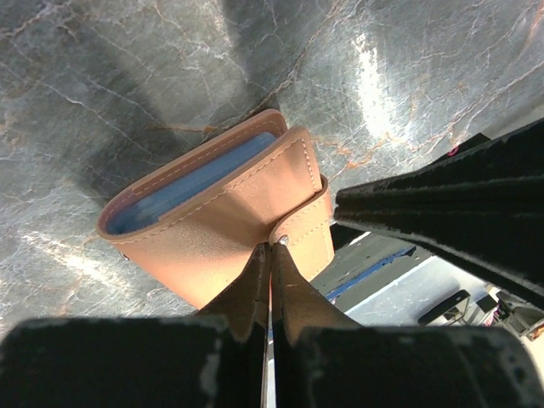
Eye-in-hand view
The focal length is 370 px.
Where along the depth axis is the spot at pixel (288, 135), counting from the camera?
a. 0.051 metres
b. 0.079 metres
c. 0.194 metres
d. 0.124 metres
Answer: d. 0.124 metres
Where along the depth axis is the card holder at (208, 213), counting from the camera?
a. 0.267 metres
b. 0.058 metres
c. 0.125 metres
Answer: c. 0.125 metres
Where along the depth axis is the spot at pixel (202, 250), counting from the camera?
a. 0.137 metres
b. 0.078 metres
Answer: a. 0.137 metres
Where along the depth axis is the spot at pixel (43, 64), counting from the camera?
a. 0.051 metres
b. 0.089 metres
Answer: b. 0.089 metres
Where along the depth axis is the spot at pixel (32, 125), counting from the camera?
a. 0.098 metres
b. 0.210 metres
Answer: a. 0.098 metres
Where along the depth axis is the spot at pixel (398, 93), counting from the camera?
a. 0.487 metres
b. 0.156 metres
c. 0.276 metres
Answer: b. 0.156 metres
